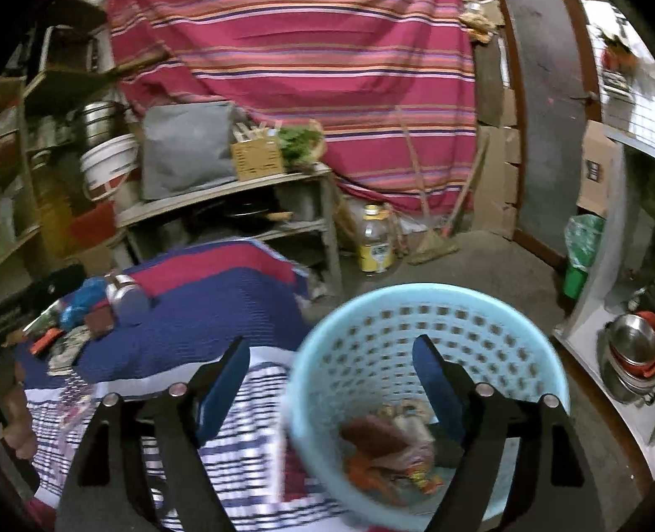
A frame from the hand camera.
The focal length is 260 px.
If I'm looking through this camera, how far away is point [230, 105]? Measure in cm.
Answer: 69.1 cm
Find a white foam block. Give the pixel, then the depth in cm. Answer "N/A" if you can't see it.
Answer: N/A
How far away does point [464, 350] sit from the point where this was shot? Measure in cm.
Answer: 27.9 cm
Locate a broom and estimate the distance from the camera (cm). Answer "N/A" if you can't see it.
Answer: [433, 241], 128.1 cm
Report the depth value at the oil bottle seen at [375, 245]. Measure in cm. Answer "N/A" if you can't see it.
Answer: 109.8 cm
What is the Euclidean distance between the light blue plastic basket seen at [446, 316] and point [155, 132]? Measure in cm. Answer "N/A" if you can't see it.
Answer: 101.6 cm
